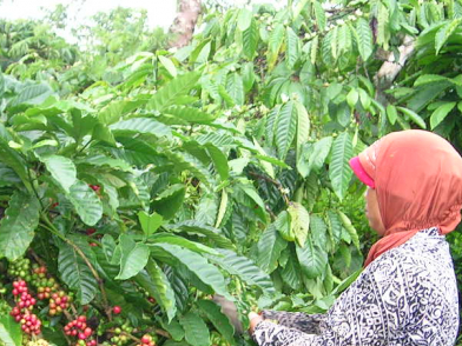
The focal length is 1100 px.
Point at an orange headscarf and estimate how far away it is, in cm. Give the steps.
Location: (415, 185)
Edge pixels: (402, 244), (426, 131)
Apparent span = sqrt((426 - 402)**2 + (244 - 131)**2) = 116 px
True span ~ 27.7 cm
Distance = focal length * true span / apparent span = 1100 * 27.7 / 116 = 262.7 cm
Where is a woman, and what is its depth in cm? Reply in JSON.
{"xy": [389, 305], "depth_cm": 249.7}
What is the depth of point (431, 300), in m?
2.509
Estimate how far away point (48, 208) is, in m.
2.289
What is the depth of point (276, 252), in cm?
342.8
